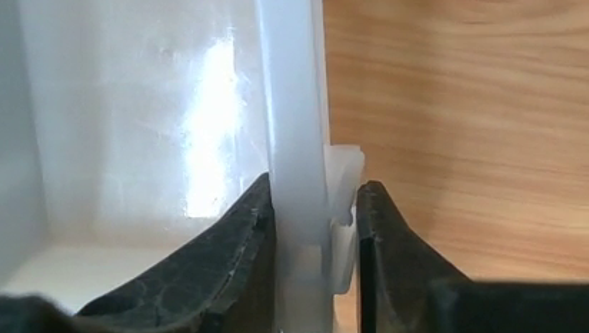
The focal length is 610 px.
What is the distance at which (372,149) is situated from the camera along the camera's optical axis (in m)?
0.201

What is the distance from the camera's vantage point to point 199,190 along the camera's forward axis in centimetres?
22.0

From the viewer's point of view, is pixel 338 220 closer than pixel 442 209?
Yes

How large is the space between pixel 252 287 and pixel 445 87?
0.111 meters

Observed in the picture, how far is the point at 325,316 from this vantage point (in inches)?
5.16

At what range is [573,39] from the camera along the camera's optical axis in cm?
17.5

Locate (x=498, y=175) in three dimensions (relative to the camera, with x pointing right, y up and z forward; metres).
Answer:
(0.066, -0.003, 0.195)

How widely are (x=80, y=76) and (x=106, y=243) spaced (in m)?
0.062

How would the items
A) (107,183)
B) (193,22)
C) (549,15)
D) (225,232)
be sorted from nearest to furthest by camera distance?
1. (225,232)
2. (549,15)
3. (193,22)
4. (107,183)

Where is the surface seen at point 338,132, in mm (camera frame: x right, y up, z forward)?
(15, 11, 201)

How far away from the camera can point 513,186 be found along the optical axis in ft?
0.641

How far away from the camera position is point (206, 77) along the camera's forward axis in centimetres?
20.5

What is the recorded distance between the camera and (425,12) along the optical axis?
182 millimetres

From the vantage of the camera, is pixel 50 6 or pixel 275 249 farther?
pixel 50 6

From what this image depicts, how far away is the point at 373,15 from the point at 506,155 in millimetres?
62

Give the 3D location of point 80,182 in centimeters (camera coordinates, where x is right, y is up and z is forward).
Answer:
(-7.6, -0.5, 22.7)

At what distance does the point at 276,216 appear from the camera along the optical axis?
125 mm

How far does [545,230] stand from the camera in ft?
0.652

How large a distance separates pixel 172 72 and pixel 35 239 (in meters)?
0.081

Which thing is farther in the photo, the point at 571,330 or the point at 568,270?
the point at 568,270

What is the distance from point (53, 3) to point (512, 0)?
0.148m

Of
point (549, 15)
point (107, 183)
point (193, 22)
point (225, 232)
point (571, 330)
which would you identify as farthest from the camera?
point (107, 183)

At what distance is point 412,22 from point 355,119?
0.036m
